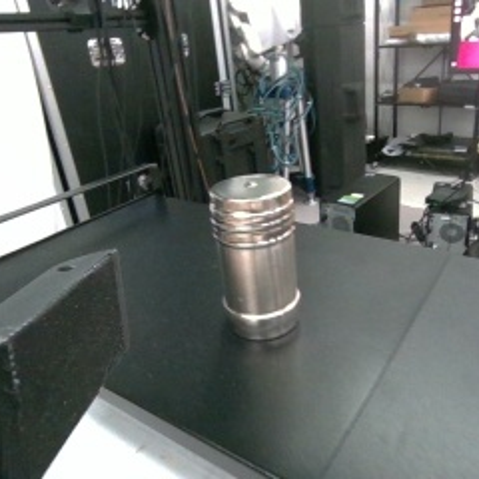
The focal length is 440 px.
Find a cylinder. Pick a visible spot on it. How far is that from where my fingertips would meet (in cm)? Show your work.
Where the fingertips would meet: at (329, 263), depth: about 11.2 cm
Cylinder: at (258, 258), depth: about 20.9 cm
Forward = object depth - fingertip depth = 20.9 - 11.2 = 9.7 cm
Right of the fingertips: about -2.6 cm
Down from the fingertips: about 0.3 cm
Total distance = sqrt(forward^2 + right^2 + down^2) = sqrt(9.7^2 + (-2.6)^2 + 0.3^2) = 10.0 cm
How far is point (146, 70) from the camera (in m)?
1.966
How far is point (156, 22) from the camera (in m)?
1.210
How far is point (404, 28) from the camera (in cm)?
279.1
